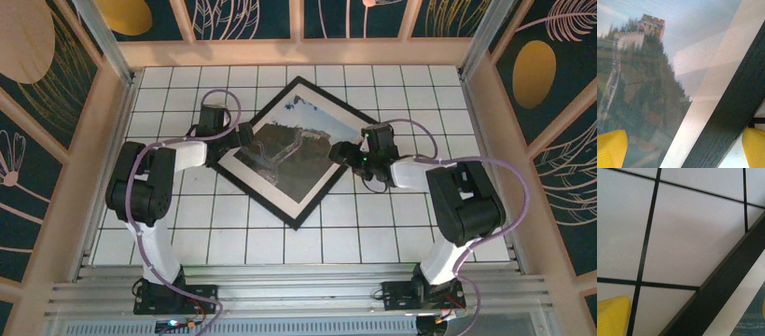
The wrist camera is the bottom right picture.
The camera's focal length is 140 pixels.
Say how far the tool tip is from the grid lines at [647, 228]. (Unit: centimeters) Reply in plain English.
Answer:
From the fingertips, the distance to the grid lines at [647, 228] comes to 7.6 cm.
